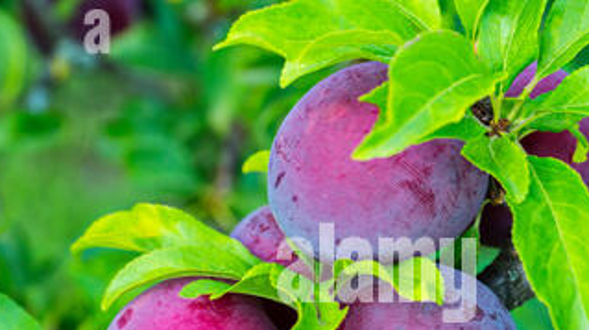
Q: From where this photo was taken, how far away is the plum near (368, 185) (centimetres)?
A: 26.6
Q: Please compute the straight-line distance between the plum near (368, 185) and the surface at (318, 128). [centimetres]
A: 1.7
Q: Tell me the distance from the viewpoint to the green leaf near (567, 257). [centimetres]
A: 25.7
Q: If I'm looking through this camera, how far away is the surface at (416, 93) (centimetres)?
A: 24.3
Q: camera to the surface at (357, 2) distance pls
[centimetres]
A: 27.0
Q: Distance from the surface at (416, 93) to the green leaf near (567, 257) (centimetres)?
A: 4.8
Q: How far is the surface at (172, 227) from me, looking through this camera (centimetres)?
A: 30.1
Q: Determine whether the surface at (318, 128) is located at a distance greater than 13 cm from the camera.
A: Yes
